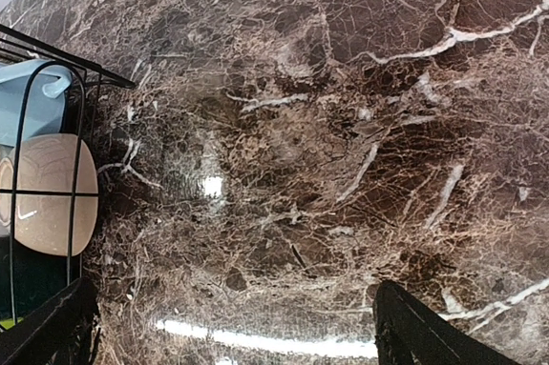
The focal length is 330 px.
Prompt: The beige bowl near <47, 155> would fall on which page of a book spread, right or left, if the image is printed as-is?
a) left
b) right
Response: a)

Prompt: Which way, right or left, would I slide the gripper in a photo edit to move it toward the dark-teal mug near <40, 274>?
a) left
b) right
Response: a)

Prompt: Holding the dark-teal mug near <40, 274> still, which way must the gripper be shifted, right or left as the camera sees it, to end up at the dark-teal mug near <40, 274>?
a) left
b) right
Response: a)

